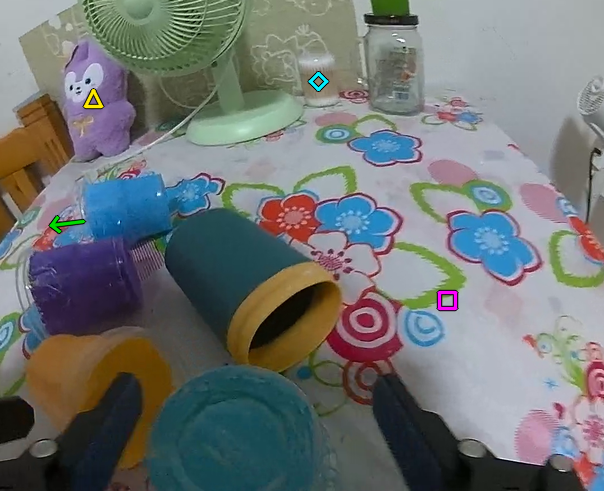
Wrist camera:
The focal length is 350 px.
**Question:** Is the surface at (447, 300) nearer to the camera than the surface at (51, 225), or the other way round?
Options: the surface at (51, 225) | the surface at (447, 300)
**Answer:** the surface at (447, 300)

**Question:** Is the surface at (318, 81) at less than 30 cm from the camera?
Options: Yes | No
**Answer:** No

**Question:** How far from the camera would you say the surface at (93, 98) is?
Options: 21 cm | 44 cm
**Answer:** 44 cm

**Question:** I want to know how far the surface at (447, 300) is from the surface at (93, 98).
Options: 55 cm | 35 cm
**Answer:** 55 cm

